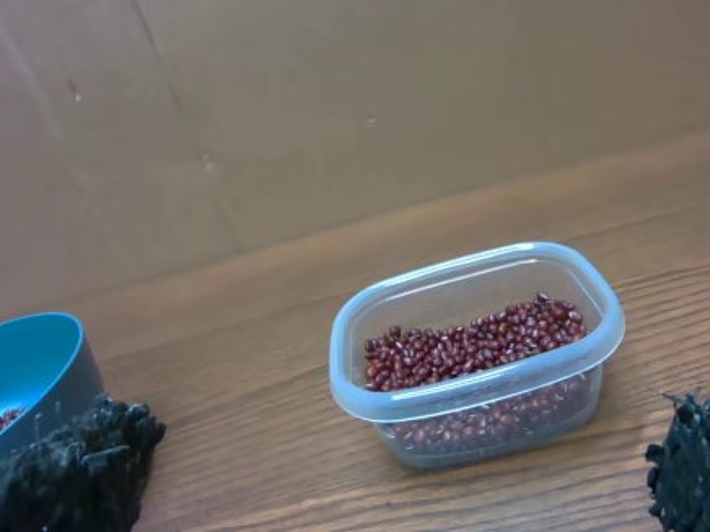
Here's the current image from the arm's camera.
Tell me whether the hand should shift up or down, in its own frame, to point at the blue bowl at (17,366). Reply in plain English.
It's down.

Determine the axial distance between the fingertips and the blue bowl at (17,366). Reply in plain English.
Around 230 millimetres forward.

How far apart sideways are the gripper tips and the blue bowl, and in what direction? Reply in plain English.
Around 286 millimetres left.

